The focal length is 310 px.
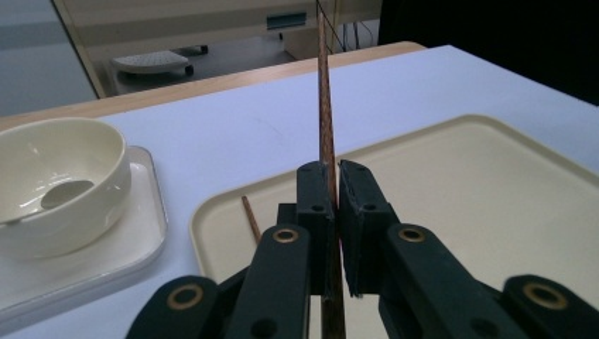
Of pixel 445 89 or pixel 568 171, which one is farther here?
pixel 445 89

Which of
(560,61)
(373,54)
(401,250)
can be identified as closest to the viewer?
(401,250)

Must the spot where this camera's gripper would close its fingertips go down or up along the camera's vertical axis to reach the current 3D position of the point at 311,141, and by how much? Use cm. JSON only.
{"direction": "up", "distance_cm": 3.9}

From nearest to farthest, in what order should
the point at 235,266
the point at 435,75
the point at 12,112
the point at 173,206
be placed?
the point at 235,266 → the point at 173,206 → the point at 435,75 → the point at 12,112

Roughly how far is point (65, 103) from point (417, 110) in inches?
54.26

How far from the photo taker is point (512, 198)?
293 mm

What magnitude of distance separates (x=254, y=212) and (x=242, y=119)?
16.0 cm

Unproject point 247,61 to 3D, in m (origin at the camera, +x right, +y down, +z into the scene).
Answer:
(-0.336, -0.697, 1.972)

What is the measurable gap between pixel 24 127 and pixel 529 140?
50.1 cm

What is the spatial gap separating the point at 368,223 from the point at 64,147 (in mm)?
296

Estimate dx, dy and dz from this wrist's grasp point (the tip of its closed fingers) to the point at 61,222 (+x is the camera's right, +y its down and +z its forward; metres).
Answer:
(-0.162, 0.026, 0.080)

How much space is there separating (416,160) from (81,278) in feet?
1.047

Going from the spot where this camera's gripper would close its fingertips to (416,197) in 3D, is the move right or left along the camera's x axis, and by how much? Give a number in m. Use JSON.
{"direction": "right", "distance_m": 0.101}

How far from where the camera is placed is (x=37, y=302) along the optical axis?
0.653 ft

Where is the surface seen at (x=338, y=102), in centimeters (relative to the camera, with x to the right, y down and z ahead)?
(5.3, -9.4, 42.8)

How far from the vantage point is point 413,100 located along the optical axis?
1.426 ft

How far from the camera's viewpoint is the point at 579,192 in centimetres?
30.0

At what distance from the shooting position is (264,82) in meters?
0.467

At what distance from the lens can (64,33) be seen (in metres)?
1.097

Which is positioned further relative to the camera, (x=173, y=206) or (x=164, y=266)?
(x=173, y=206)

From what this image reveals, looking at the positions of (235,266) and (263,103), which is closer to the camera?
(235,266)

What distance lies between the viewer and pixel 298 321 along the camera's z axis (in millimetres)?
49

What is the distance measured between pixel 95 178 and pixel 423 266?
0.306 meters

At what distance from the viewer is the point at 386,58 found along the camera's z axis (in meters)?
0.550

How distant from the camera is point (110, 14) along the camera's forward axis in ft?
3.808

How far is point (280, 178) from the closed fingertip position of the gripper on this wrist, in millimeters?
185

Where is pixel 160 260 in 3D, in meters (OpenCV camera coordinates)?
(-0.109, 0.071, 0.237)
